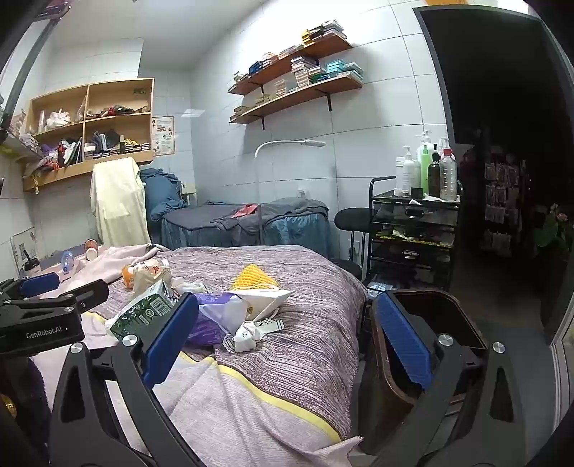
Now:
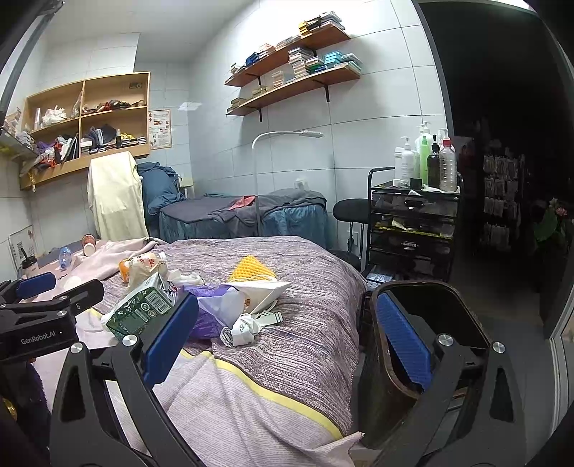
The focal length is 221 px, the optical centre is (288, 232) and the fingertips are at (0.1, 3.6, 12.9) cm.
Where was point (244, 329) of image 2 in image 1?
[247, 336]
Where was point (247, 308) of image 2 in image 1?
[250, 316]
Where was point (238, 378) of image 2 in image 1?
[241, 382]
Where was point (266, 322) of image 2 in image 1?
[268, 330]
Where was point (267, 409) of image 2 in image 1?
[269, 413]
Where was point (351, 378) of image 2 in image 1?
[351, 385]
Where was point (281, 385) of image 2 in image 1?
[282, 390]
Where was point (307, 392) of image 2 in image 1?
[308, 397]
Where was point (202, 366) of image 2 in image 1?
[205, 371]
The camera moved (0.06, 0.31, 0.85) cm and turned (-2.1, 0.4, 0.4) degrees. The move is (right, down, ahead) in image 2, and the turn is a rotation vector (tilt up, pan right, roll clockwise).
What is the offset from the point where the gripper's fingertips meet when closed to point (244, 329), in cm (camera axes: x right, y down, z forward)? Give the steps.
In image 1: (247, 336)
Lens distortion: small
Without the rotation = (247, 336) rotated by (2.1, -0.4, -0.4) degrees = (247, 327)
Shift in x = 247 - 244 = 3 px, too small to triangulate
Depth by eye ~ 23.3 cm
Right of the camera ~ -5.0 cm
Down from the camera ~ 11.1 cm
Offset = (right, down, depth) - fingertips = (-5.0, 11.1, 23.3) - (0.1, 3.6, 12.9) = (-5.1, 7.5, 10.4) cm
Between the fingers? no
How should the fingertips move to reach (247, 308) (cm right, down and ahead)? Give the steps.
In image 1: (250, 316)
Lens distortion: small
Without the rotation = (250, 316) rotated by (2.1, -0.4, -0.4) degrees = (249, 307)
Shift in x = 249 - 247 = 2 px, too small to triangulate
Depth by eye ~ 28.2 cm
Right of the camera ~ -5.5 cm
Down from the camera ~ 10.3 cm
Offset = (right, down, depth) - fingertips = (-5.5, 10.3, 28.2) - (0.1, 3.6, 12.9) = (-5.6, 6.7, 15.3) cm
Between the fingers? no
